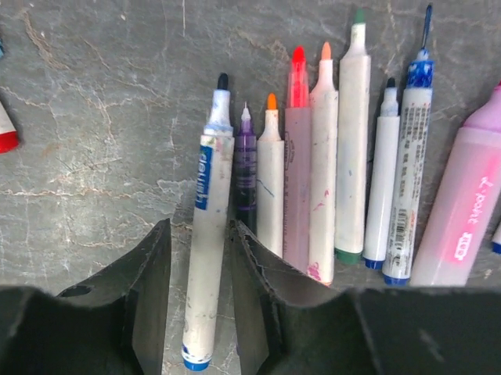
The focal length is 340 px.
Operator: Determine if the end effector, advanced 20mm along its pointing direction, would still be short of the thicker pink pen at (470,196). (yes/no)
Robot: no
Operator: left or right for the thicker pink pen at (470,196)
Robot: Easy: right.
